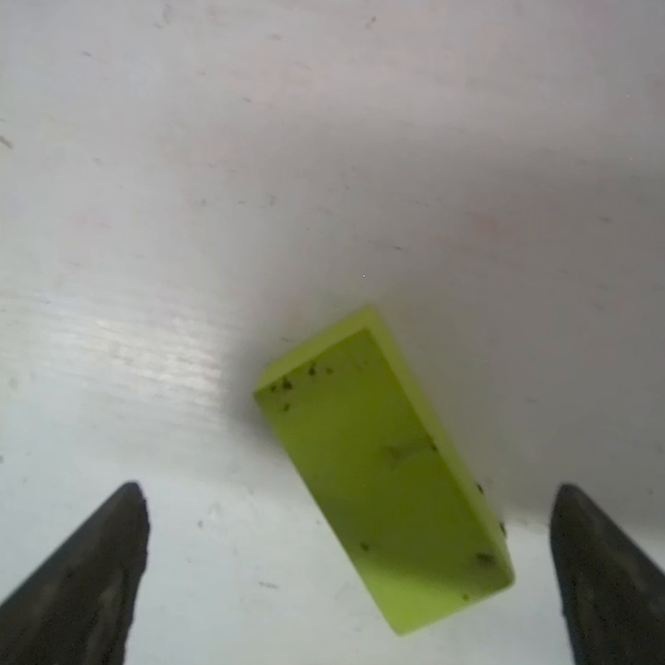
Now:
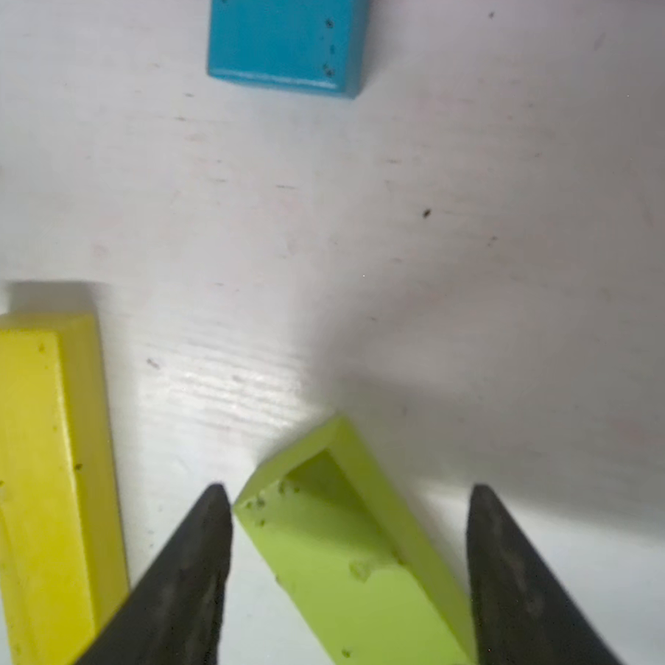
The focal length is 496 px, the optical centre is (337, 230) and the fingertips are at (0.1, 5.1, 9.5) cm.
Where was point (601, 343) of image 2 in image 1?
[466, 134]
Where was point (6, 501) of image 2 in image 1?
out of view
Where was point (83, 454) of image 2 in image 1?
out of view
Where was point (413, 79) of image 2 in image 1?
out of view
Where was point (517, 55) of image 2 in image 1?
out of view
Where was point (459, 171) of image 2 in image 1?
out of view
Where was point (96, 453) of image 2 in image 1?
out of view
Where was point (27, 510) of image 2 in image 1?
out of view
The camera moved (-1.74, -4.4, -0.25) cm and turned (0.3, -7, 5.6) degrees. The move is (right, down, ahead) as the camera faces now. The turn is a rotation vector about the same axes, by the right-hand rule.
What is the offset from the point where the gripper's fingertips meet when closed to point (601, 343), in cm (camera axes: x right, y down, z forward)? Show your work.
Match in image 1: (466, 134)
Lens distortion: small
Without the rotation = (466, 134) rotated by (-0.3, 7, -5.6) degrees = (522, 117)
Shift in y = 117 - 343 = -226 px
Pixels from centre = 117 - 230 = -113 px
Depth = (focal length · move down - pixels from centre · move ahead) / shift = (496 · (-4.4) - (-113) · (-0.25)) / (-226) = (-2182.4 - 28.25) / (-226) = -2210.65 / (-226) = 9.8 cm
Right of the camera = (x - centre x) · depth / focal length = (601 - 337) · 9.8 / 496 = 5.2 cm
Down from the camera = (y - centre y) · depth / focal length = (343 - 230) · 9.8 / 496 = 2.2 cm
From the fingertips = (right, down, depth) - fingertips = (5.2, 2.2, 9.8) - (0.1, 5.1, 9.5) = (5.1, -2.9, 0.3) cm
Would closing now pinch that exact spot? no
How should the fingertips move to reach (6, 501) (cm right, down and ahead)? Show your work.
Match in image 1: out of view, so can't triangulate
Depth by eye ≈ 13.0 cm
Right of the camera ≈ -8.7 cm
Down from the camera ≈ 6.7 cm
From the fingertips = (right, down, depth) - fingertips = (-8.7, 6.7, 13.0) - (0.1, 5.1, 9.5) = (-8.8, 1.6, 3.5) cm
Would closing now pinch that exact spot? no
